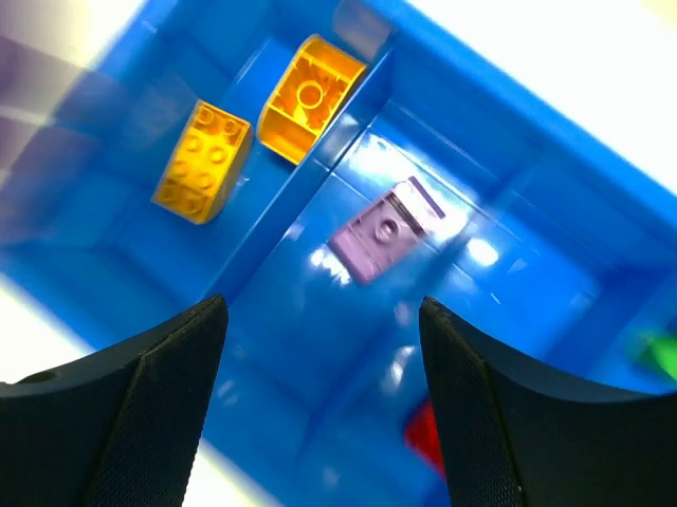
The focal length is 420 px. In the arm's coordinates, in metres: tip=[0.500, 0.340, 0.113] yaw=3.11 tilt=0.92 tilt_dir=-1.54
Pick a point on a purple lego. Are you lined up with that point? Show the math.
Purple lego: pixel (377, 238)
Where the gripper would land if lowered straight down: (341, 293)
Error right in the picture ≈ 0.021 m
Error up in the picture ≈ 0.032 m
Picture right, in the arm's axes = (cos(yaw), sin(yaw)) = (cos(3.11), sin(3.11)) = (-1.000, 0.032)
Picture up, in the arm's axes = (-sin(yaw), cos(yaw)) = (-0.032, -1.000)
Move = error right × picture right + error up × picture up = 0.021 × (-1.000, 0.032) + 0.032 × (-0.032, -1.000) = (-0.022, -0.031) m
Target = tip + move = (0.500, 0.340) + (-0.022, -0.031) = (0.478, 0.309) m
Length of the move = √((-0.022)² + (-0.031)²) = 0.038 m
Lined up (within 0.02 m)? 0.038 ≥ 0.02, so no
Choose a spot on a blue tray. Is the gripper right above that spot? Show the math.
Blue tray: pixel (551, 250)
Where the gripper would land if lowered straight down: (341, 293)
Error right in the picture ≈ 0.120 m
Error up in the picture ≈ 0.026 m
Picture right, in the arm's axes = (cos(yaw), sin(yaw)) = (cos(3.11), sin(3.11)) = (-1.000, 0.032)
Picture up, in the arm's axes = (-sin(yaw), cos(yaw)) = (-0.032, -1.000)
Move = error right × picture right + error up × picture up = 0.120 × (-1.000, 0.032) + 0.026 × (-0.032, -1.000) = (-0.121, -0.022) m
Target = tip + move = (0.500, 0.340) + (-0.121, -0.022) = (0.379, 0.318) m
Length of the move = √((-0.121)² + (-0.022)²) = 0.123 m
Lined up (within 0.02 m)? 0.123 ≥ 0.02, so no
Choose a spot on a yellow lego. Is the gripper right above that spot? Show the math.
Yellow lego: pixel (201, 174)
Where the gripper would land if lowered straight down: (341, 293)
Error right in the picture ≈ -0.078 m
Error up in the picture ≈ 0.067 m
Picture right, in the arm's axes = (cos(yaw), sin(yaw)) = (cos(3.11), sin(3.11)) = (-1.000, 0.032)
Picture up, in the arm's axes = (-sin(yaw), cos(yaw)) = (-0.032, -1.000)
Move = error right × picture right + error up × picture up = -0.078 × (-1.000, 0.032) + 0.067 × (-0.032, -1.000) = (0.076, -0.069) m
Target = tip + move = (0.500, 0.340) + (0.076, -0.069) = (0.576, 0.271) m
Length of the move = √(0.076² + (-0.069)²) = 0.103 m
Lined up (within 0.02 m)? 0.103 ≥ 0.02, so no
